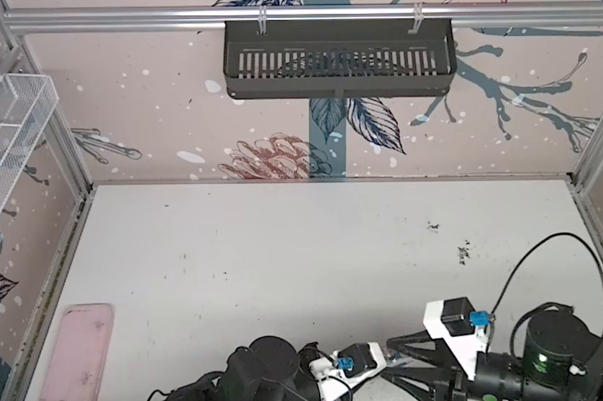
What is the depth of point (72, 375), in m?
0.91
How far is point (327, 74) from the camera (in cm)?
109.3
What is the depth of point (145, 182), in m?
1.29
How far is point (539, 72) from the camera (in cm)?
108.3
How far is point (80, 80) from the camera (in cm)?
110.0
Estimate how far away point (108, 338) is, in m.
0.98
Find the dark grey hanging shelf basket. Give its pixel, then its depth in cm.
(263, 58), 97.3 cm
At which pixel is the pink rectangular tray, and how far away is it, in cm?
(72, 381), 90.3 cm
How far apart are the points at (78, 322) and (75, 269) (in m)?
0.16
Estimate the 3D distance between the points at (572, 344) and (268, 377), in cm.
29.8
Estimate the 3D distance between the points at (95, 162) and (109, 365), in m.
0.53
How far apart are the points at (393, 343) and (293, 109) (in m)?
0.66
